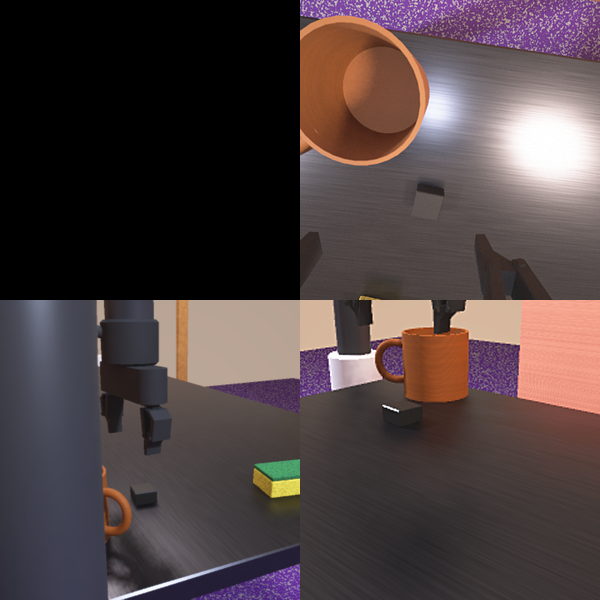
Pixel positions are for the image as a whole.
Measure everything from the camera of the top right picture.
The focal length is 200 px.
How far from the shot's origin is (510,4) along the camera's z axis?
0.809m

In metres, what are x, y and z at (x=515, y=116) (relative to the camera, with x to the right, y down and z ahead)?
(0.066, -0.034, 0.210)

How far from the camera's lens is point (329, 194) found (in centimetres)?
22.4

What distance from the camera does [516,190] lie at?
9.34 inches

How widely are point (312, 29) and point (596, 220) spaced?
33.1 centimetres

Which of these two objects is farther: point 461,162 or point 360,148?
point 461,162

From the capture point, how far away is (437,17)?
80.4cm

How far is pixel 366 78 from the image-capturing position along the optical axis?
0.606 ft

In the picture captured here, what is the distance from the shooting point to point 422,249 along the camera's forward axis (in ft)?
0.841

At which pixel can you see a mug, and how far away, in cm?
(352, 91), 18.7 cm

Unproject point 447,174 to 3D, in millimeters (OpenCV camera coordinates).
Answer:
(-3, 27, 225)

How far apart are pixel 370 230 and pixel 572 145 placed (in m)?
0.251

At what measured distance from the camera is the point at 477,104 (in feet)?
0.666

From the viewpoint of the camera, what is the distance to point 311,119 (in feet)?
0.437

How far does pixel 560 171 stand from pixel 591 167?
34 millimetres

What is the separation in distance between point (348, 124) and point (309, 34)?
0.081 meters

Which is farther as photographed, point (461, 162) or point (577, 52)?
point (577, 52)

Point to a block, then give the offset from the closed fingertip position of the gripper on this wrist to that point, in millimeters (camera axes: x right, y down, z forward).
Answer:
[427, 202], offset (11, -8, 80)

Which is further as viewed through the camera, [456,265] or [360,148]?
[456,265]
